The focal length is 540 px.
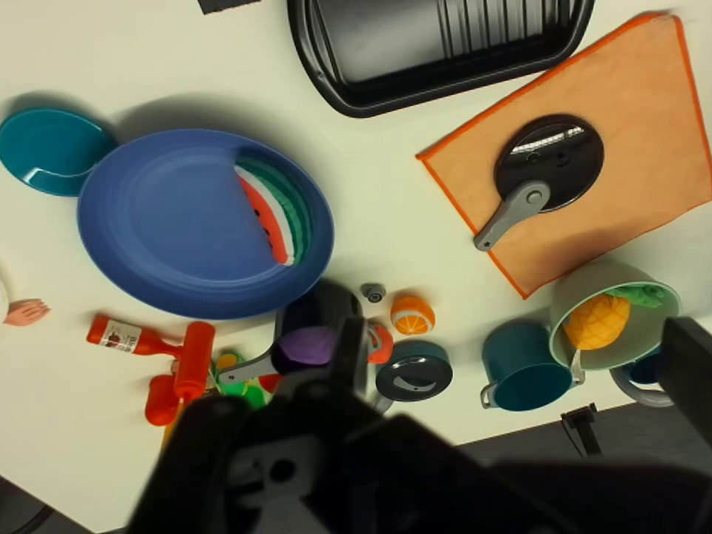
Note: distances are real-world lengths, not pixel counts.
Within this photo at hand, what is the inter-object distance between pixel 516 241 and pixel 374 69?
0.928 ft

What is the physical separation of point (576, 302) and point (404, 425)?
1.948 feet

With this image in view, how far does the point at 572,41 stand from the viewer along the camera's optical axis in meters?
0.471

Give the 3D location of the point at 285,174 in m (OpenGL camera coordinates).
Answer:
(-0.069, 0.092, -0.549)

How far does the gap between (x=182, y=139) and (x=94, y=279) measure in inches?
8.91

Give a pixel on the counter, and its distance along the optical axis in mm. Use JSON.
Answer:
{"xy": [380, 186], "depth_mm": 595}

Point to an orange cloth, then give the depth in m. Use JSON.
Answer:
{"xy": [648, 148], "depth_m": 0.582}

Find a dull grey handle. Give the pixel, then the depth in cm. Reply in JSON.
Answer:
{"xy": [511, 216], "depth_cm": 61.3}

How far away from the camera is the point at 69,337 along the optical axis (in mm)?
713

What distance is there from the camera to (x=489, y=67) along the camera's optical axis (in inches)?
19.42

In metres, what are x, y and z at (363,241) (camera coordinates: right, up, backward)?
(0.010, 0.030, -0.645)

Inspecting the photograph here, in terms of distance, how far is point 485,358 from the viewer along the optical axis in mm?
779

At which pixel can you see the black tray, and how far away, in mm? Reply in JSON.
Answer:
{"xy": [403, 44], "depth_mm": 492}

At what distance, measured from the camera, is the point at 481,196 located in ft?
2.006

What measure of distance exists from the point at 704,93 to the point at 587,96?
0.440 feet

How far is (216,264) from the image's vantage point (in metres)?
0.645

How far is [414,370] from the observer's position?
0.773 m

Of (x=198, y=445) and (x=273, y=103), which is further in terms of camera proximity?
(x=273, y=103)

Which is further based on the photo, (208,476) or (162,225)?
(162,225)

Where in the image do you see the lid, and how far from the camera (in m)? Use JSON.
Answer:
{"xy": [550, 156], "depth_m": 0.569}

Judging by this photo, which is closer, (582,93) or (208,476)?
(208,476)

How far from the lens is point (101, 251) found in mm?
594
